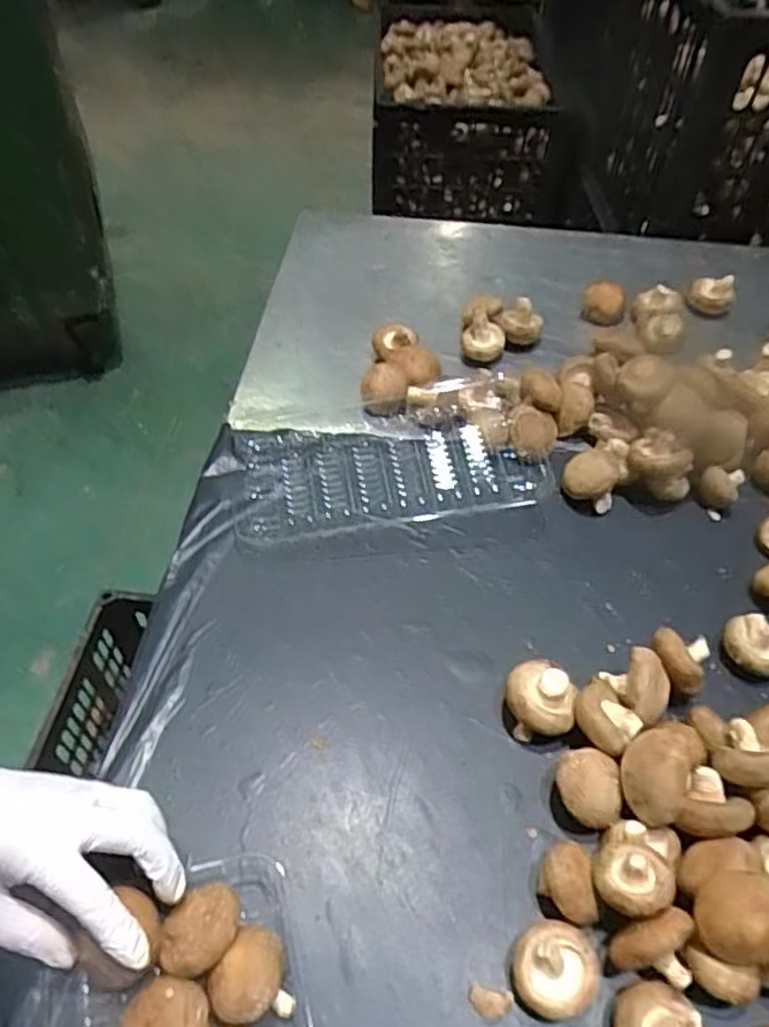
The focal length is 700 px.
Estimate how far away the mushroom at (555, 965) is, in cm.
36.0
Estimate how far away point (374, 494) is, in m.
0.55
